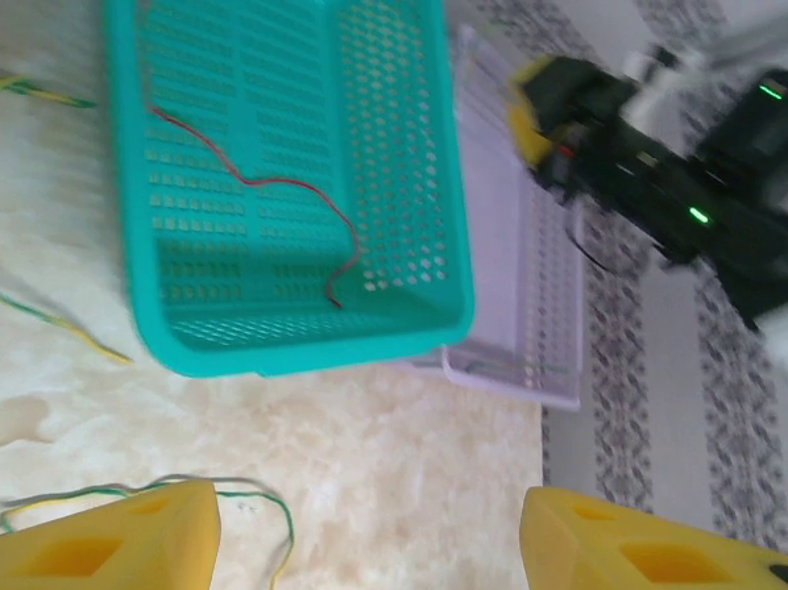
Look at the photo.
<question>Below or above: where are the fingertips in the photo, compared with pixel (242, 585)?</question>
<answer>above</answer>
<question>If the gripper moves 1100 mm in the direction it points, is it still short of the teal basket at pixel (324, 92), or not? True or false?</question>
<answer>false</answer>
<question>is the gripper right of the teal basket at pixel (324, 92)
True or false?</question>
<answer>true</answer>
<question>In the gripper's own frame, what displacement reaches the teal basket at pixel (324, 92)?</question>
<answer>left: 41 mm, then up: 53 mm, then forward: 423 mm</answer>
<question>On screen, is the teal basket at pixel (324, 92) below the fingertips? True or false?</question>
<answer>false</answer>
